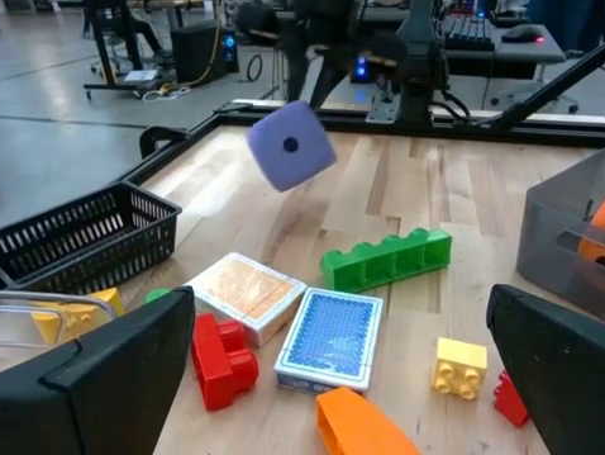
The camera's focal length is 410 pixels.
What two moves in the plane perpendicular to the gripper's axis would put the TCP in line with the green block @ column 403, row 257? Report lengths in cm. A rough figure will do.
The sideways and vertical offset from the gripper's axis to the green block @ column 403, row 257 is 8 centimeters to the right and 10 centimeters down.

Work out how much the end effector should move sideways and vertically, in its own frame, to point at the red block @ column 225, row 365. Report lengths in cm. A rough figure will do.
The sideways and vertical offset from the gripper's axis to the red block @ column 225, row 365 is 6 centimeters to the left and 12 centimeters down.

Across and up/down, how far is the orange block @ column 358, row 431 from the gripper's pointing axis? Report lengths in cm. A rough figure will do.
It's 2 centimeters to the right and 13 centimeters down in the gripper's frame.

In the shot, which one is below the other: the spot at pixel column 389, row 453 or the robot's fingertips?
In the shot, the spot at pixel column 389, row 453 is below the robot's fingertips.

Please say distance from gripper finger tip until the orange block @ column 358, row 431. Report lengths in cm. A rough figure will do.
The gap is 15 centimeters.

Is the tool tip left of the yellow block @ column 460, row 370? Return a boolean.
True

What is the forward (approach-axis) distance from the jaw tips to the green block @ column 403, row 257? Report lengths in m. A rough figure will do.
Roughly 0.25 meters ahead of the tips.

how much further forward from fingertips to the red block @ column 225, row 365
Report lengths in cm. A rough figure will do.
Something like 13 centimeters.

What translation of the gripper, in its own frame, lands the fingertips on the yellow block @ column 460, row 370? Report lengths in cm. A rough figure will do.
The fingertips will meet the yellow block @ column 460, row 370 after a gripper-frame move of 9 centimeters to the right, 12 centimeters down and 13 centimeters forward.

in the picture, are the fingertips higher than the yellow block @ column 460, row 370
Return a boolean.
True.

